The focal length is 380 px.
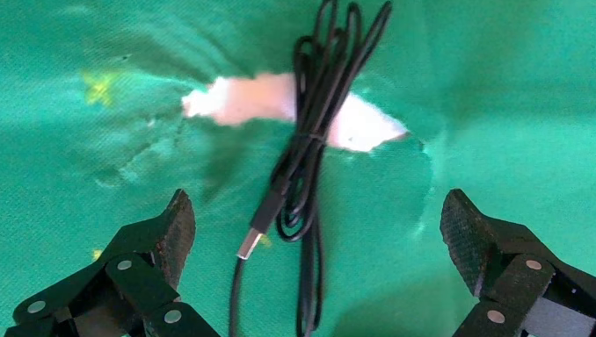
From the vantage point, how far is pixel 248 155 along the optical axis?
179 millimetres

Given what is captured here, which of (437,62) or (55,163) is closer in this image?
(55,163)

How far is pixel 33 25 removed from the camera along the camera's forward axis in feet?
0.49

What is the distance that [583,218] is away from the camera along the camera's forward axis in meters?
0.23

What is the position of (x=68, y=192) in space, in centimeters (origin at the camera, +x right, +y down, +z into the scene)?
(-9.6, 1.0, 15.8)

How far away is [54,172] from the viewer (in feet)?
0.51

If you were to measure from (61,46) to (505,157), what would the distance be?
22.3cm

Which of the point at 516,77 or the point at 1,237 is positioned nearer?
the point at 1,237

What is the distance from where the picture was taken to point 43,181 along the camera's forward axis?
6.10 inches

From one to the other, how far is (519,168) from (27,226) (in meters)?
0.25

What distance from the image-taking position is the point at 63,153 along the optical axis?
0.515 feet

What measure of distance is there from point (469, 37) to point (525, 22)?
3.7 centimetres

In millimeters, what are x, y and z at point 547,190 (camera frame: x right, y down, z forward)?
(147, 13, 227)

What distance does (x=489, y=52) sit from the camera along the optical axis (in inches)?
8.03

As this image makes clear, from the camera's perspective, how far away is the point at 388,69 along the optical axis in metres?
0.19

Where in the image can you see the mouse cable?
[310,172]
